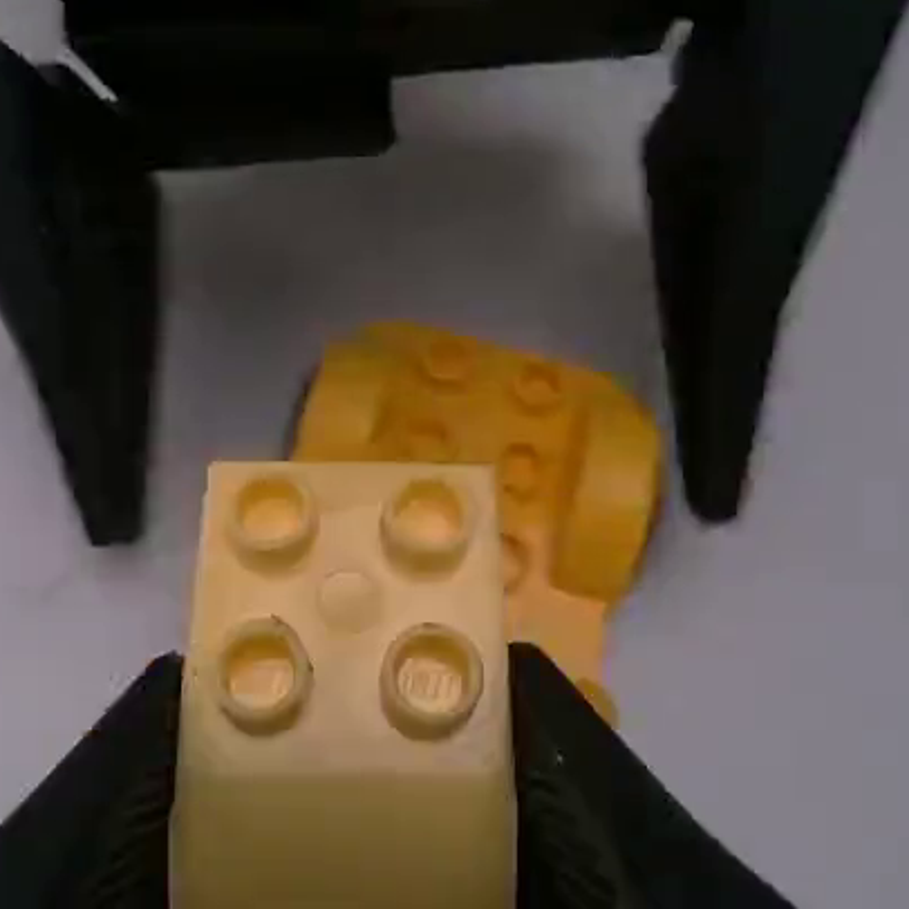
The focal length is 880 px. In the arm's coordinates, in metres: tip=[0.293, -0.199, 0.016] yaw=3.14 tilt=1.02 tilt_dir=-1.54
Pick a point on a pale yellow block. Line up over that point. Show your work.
Pale yellow block: at (345, 820)
Spot straight below the gripper: (348, 697)
Error right in the image ~ 0.000 m
Error up in the image ~ -0.013 m
Image right, in the arm's axes = (cos(yaw), sin(yaw)) = (cos(3.14), sin(3.14)) = (-1.000, 0.002)
Image up, in the arm's axes = (-sin(yaw), cos(yaw)) = (-0.002, -1.000)
Move = error right * image right + error up * image up = 0.000 * (-1.000, 0.002) + (-0.013) * (-0.002, -1.000) = (0.000, 0.013) m
New position = tip + move = (0.293, -0.199) + (0.000, 0.013) = (0.293, -0.186) m
Length of the move = sqrt(0.000**2 + 0.013**2) = 0.013 m
Lined up to begin with (within 0.02 m)? 0.013 < 0.02, so yes
